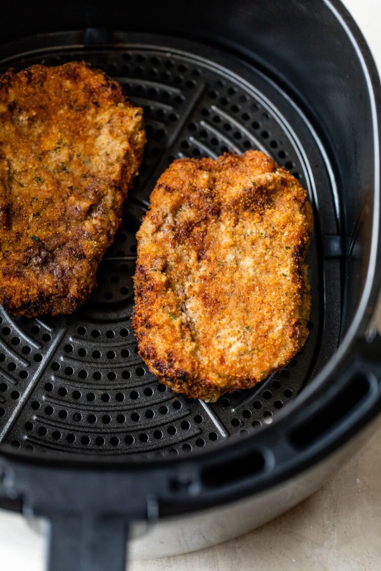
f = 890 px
Let's figure out how wide the breaded cubed steak at pixel (222, 274) is.
Around 8.1 centimetres.
